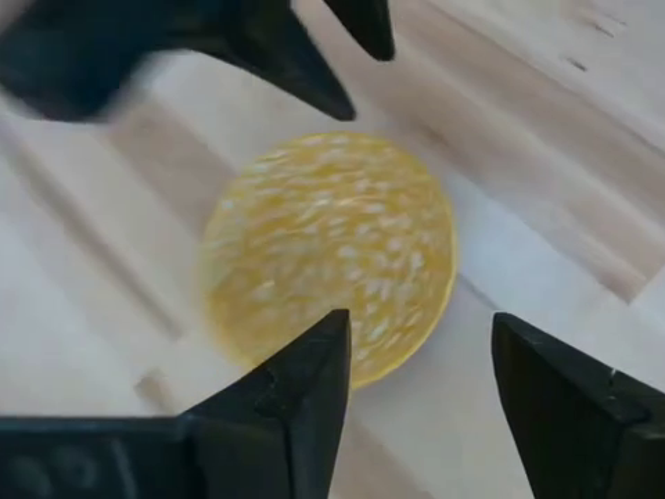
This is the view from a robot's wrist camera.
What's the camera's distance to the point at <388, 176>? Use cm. ~19.8 cm
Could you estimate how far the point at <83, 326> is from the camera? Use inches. ~11.2 in
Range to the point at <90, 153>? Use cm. ~31.3 cm
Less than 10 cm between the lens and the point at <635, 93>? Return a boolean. false
